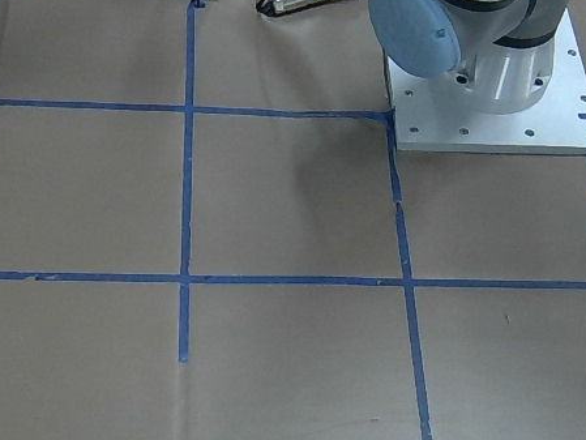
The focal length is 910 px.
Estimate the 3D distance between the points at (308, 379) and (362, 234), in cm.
19.7
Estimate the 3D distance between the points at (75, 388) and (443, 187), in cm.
47.8
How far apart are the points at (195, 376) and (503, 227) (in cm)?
39.7
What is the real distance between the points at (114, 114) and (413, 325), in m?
0.442
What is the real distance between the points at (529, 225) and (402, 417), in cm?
29.5
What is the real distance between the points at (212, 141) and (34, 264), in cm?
25.9
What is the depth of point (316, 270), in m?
0.987
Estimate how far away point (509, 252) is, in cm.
100.9
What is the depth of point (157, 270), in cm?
97.9
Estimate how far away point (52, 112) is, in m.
1.082
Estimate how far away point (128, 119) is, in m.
1.084
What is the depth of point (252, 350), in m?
0.930
